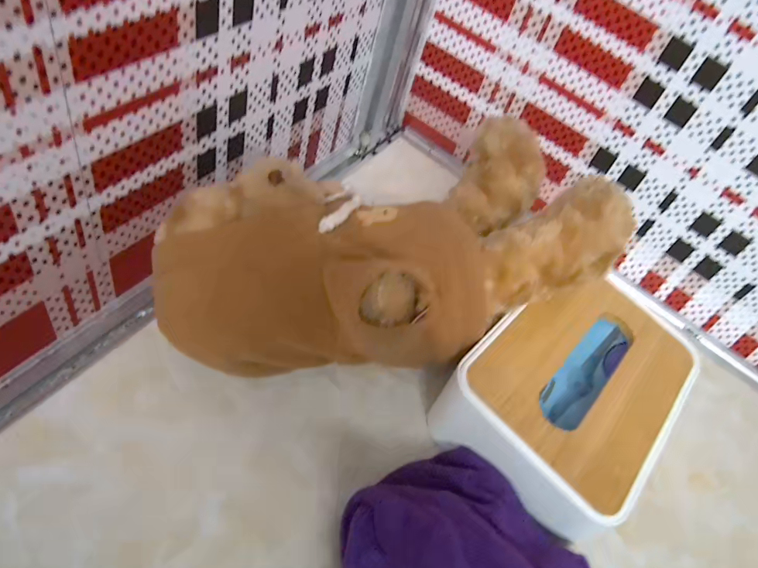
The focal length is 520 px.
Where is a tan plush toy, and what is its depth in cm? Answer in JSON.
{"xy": [274, 295], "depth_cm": 28.6}
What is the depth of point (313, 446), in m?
0.329
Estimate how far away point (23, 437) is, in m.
0.285
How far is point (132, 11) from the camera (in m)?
0.275
